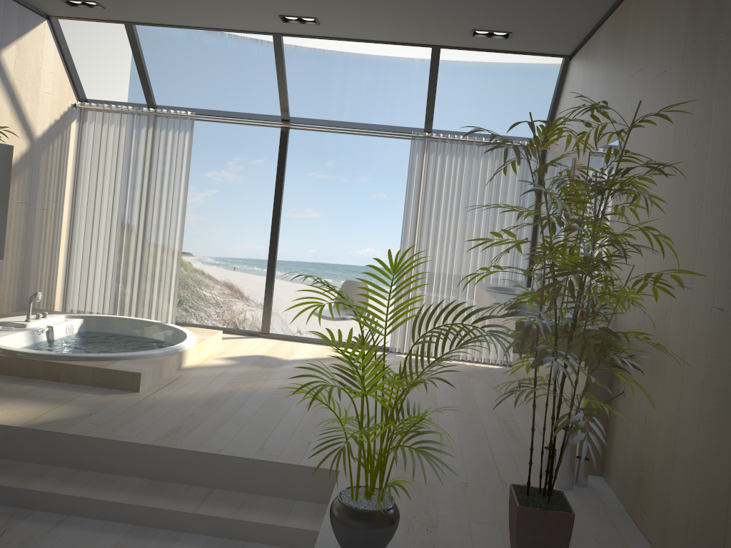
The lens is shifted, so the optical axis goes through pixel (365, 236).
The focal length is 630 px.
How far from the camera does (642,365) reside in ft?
9.61

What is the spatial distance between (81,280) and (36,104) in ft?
5.59

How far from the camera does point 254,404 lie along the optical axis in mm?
3993

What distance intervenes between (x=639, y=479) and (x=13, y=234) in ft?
16.8

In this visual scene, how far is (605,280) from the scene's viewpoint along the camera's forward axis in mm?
2252

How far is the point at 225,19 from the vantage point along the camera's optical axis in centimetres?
519

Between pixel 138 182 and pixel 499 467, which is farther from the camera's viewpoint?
pixel 138 182

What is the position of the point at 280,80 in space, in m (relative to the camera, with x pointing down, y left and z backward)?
(-1.42, 0.78, -5.78)

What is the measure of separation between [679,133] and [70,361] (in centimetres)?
376

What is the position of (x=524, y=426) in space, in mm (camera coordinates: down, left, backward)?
(1236, -1032, -4105)

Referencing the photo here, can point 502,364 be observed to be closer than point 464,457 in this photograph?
No

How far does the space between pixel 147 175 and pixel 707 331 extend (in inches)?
204

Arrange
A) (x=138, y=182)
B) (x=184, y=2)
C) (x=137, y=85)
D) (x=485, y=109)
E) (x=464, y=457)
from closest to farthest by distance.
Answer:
1. (x=464, y=457)
2. (x=184, y=2)
3. (x=138, y=182)
4. (x=137, y=85)
5. (x=485, y=109)

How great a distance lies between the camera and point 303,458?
3.18m

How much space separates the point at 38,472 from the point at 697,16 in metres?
3.72

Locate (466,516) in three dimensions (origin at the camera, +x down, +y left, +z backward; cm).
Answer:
(121, -43, -272)

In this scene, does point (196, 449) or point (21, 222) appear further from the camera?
point (21, 222)

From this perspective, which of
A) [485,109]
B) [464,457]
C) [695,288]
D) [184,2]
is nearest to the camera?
[695,288]

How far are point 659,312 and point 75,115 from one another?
5582 millimetres

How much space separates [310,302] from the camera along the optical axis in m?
2.57

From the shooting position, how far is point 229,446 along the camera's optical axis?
3243 millimetres

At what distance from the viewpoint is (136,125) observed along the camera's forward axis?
613 centimetres

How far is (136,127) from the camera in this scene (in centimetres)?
613
